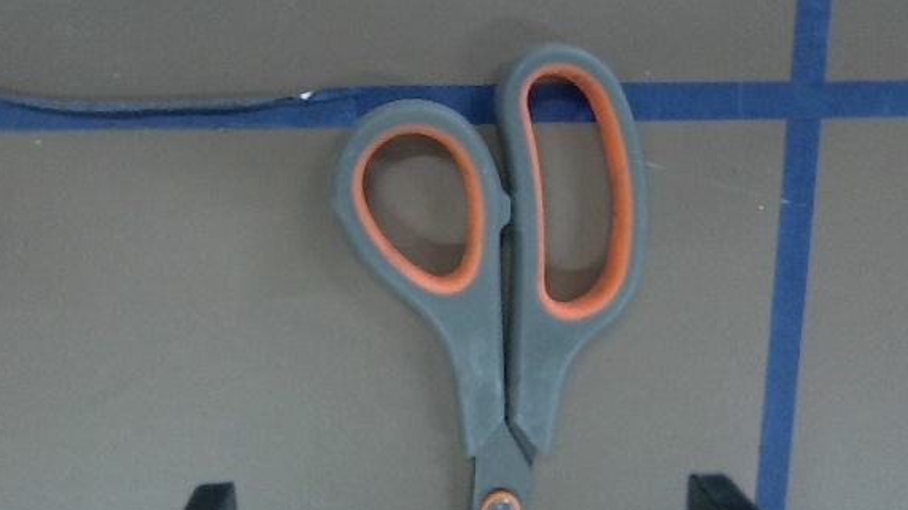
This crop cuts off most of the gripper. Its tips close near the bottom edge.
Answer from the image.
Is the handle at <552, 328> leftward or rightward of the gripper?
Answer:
Right.
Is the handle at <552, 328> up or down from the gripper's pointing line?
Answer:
Up.
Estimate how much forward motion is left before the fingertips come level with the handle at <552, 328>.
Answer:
Roughly 0.032 m.
